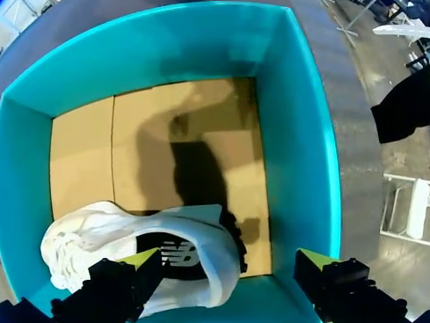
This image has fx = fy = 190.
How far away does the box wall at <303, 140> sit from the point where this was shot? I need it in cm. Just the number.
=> 13.7
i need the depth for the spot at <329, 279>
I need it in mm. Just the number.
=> 56
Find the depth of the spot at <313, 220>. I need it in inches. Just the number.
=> 4.9
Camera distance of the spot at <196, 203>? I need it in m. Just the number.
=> 0.231
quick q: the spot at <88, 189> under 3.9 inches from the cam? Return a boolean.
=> False
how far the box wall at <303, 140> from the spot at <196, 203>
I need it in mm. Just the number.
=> 150
